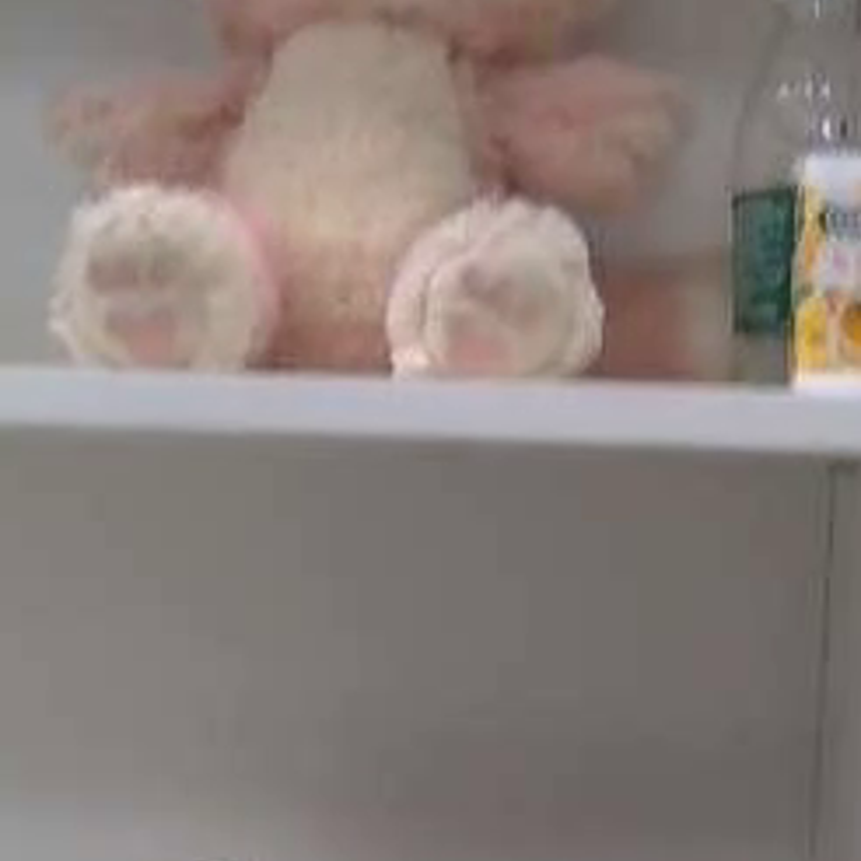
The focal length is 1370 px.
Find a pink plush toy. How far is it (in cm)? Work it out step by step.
Pixel: (341, 201)
Opposite edges: (155, 79), (672, 94)
Size in pixels = √((672 - 155)² + (94 - 79)²) = 517 px
Physical size ≈ 20.8 cm
Distance = focal length · physical size / size in pixels = 1370 · 20.8 / 517 = 55.1 cm
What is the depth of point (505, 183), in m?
0.549
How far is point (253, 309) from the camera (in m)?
0.479
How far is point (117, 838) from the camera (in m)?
0.702
